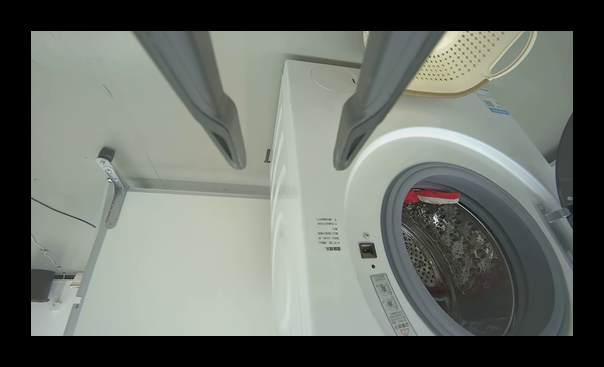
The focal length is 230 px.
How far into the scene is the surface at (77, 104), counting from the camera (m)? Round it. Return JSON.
{"result_m": 0.58}

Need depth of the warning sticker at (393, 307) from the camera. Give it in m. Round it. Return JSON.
{"result_m": 0.27}

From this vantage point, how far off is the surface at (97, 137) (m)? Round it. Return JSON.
{"result_m": 0.69}

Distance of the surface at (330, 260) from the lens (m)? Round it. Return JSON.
{"result_m": 0.27}

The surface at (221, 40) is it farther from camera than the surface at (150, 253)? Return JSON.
{"result": false}

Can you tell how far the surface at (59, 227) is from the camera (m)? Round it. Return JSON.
{"result_m": 1.21}

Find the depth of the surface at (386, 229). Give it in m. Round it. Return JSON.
{"result_m": 0.32}

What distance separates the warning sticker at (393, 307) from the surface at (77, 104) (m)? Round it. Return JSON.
{"result_m": 0.86}

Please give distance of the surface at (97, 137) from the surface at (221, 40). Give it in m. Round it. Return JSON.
{"result_m": 0.53}

